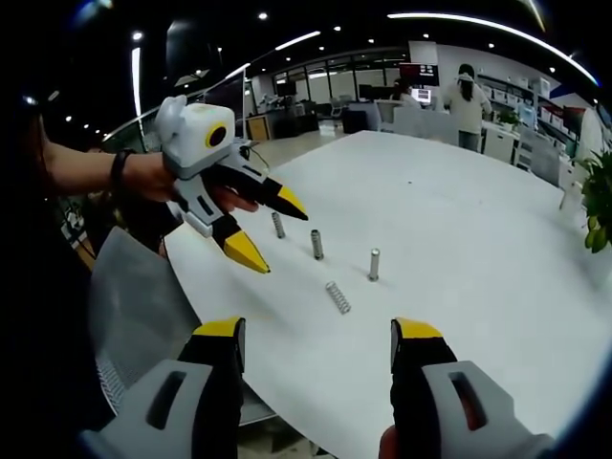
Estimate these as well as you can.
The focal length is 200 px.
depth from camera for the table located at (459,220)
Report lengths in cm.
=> about 36.6 cm
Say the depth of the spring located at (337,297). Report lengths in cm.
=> about 28.3 cm
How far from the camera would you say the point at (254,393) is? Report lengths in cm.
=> about 18.9 cm
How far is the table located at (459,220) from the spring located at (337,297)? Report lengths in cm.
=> about 32.6 cm
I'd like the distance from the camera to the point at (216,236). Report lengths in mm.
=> about 172 mm
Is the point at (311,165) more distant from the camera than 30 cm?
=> yes
